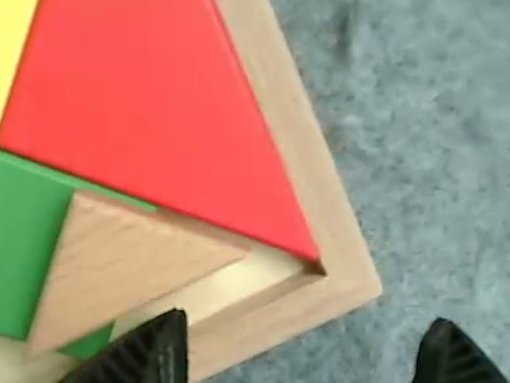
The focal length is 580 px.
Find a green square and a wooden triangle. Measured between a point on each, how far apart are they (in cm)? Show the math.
Green square: at (11, 220), depth ≈ 11.3 cm
Wooden triangle: at (121, 256), depth ≈ 11.4 cm
Difference in the image plane ≈ 2.2 cm
Depth difference = 11.4 - 11.3 = 0.1 cm
Distance = sqrt(difference in the image plane^2 + depth difference^2) = sqrt(2.2^2 + 0.1^2) = 2.2 cm
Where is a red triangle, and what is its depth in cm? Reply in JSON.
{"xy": [131, 99], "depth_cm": 11.1}
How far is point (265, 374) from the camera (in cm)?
13.5
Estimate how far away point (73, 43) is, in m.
0.108
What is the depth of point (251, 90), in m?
0.115
